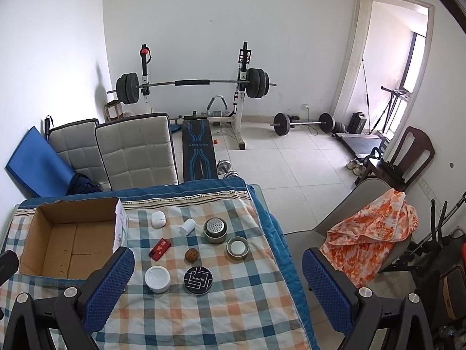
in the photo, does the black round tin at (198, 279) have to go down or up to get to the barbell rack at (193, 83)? up
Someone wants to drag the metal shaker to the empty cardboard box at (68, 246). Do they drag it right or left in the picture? left
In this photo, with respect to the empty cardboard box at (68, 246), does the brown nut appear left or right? right
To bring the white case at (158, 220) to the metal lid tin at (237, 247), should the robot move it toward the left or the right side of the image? right
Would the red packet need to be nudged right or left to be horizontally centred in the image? right
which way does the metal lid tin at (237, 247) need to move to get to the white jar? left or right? left
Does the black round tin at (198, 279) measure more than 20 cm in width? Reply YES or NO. NO
